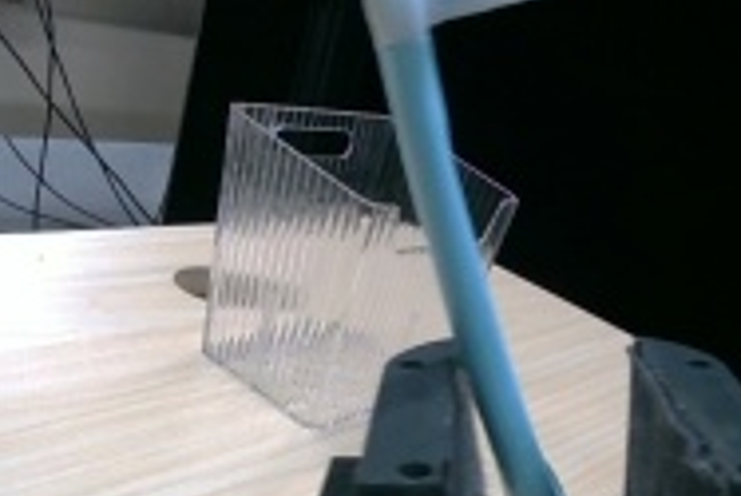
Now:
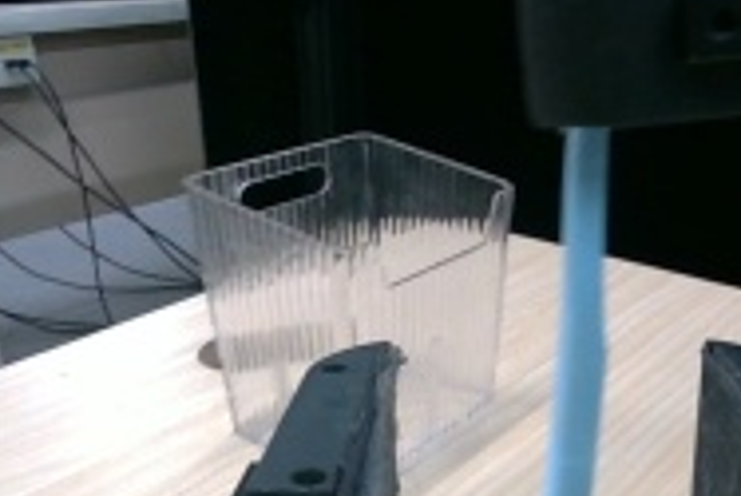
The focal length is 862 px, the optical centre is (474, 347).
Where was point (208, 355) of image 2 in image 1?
[186, 279]
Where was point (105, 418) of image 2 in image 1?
[75, 308]
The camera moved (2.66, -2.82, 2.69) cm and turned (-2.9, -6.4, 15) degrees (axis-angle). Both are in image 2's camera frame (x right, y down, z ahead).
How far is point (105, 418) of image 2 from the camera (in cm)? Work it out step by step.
Same point in image 1: (75, 308)
Lens distortion: small
Without the rotation = (75, 308) rotated by (2.9, 6.4, -15) degrees = (183, 355)
Shift in x = 183 - 105 = 78 px
Pixels from centre = 183 - 474 = -291 px
Depth = (focal length * move right - pixels from centre * move ahead) / shift = (862 * 2.66 - (-291) * 2.69) / 78 = (2292.92 - (-782.79)) / 78 = 3075.71 / 78 = 39.4 cm
